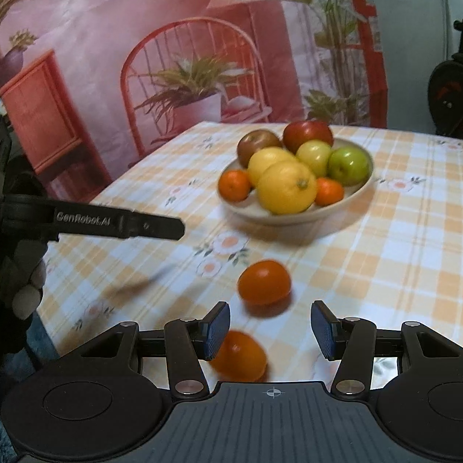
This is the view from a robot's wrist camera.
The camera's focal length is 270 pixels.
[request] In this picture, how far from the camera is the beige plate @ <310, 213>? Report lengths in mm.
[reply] About 254 mm
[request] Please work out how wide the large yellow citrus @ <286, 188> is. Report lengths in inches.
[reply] About 2.2 in
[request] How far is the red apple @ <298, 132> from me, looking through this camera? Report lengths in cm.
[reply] About 33.5 cm
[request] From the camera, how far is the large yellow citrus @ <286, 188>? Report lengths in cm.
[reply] About 23.7 cm
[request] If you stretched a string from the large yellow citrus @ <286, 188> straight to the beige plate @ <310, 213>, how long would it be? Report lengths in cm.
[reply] About 3.6 cm
